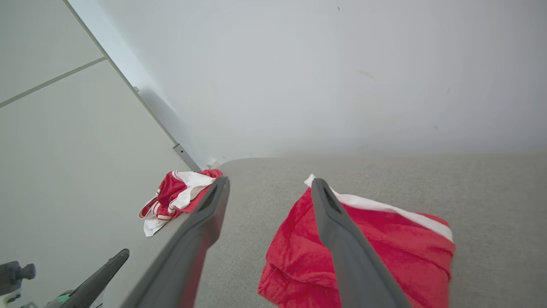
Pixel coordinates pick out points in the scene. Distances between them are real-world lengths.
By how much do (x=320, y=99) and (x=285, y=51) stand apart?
16.7cm

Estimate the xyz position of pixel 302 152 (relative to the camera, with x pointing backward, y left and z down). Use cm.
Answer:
(-81.6, -12.0, -0.7)

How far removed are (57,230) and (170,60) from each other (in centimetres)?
80.4

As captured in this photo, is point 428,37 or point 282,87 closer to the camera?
point 428,37

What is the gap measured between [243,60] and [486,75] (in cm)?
60.7

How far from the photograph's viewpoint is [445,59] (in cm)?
40.3

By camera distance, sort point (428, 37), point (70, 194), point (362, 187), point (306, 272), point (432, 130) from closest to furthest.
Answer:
point (306, 272) < point (362, 187) < point (428, 37) < point (432, 130) < point (70, 194)

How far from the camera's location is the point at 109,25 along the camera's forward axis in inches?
37.30

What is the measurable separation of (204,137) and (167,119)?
11.68 inches

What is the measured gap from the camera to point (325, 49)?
1.706ft

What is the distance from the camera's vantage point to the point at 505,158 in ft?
0.86

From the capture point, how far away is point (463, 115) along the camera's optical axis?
1.475 feet

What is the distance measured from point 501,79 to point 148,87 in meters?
1.37

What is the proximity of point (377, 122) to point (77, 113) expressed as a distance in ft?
3.65

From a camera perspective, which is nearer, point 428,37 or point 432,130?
point 428,37

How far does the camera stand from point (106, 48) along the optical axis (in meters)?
1.09

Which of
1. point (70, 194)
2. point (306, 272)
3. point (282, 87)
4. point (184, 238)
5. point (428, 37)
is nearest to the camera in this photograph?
point (184, 238)

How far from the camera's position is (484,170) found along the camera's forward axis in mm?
259

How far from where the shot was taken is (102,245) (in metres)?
0.89

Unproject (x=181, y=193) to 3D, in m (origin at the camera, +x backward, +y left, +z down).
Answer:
(-0.515, 0.220, 0.095)

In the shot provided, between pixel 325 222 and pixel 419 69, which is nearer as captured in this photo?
pixel 325 222

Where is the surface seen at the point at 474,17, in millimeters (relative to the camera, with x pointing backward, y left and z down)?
(-343, -354, -240)

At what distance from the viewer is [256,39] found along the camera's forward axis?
1.992ft
